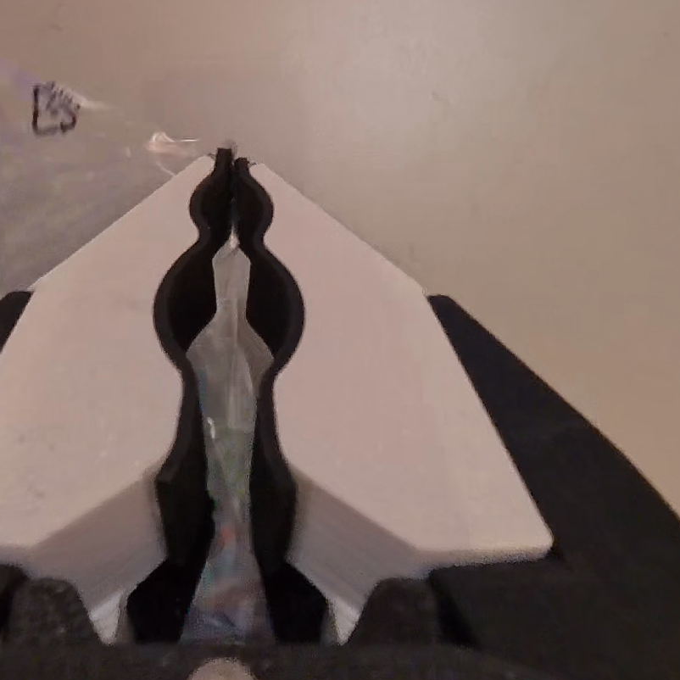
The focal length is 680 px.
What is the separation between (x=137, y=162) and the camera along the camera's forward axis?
191 millimetres

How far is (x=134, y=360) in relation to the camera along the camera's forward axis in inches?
3.23

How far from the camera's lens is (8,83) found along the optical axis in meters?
0.191

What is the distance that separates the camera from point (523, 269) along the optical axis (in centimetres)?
19.4

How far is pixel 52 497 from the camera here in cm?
6.7

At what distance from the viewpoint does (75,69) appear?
19.3 cm

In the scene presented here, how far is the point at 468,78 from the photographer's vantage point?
196mm

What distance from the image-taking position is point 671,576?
7.2cm

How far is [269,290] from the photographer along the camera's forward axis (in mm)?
105

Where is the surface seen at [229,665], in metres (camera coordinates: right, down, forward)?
(-0.009, 0.024, 0.056)
